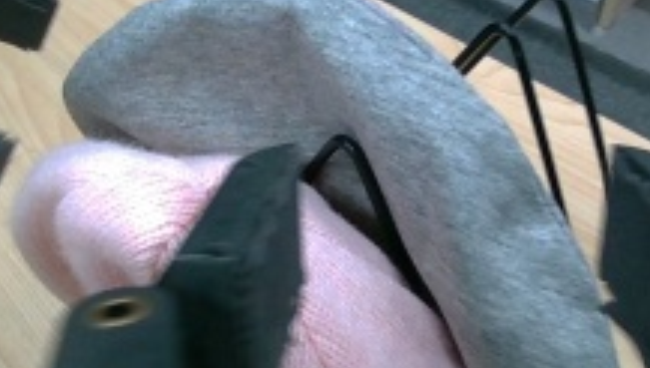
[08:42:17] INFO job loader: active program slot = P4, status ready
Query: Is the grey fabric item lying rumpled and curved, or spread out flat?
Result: rumpled and curved
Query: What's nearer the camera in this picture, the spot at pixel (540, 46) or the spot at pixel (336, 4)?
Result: spot at pixel (336, 4)
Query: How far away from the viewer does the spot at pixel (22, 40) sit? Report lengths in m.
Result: 0.201
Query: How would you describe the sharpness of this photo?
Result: The image is low in resolution and somewhat blurry, especially on the dark part in the foreground.
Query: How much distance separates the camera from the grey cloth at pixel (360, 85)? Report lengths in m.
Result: 0.116
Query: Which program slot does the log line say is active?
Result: P4
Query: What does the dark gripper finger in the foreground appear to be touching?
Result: a pink knitted fabric item
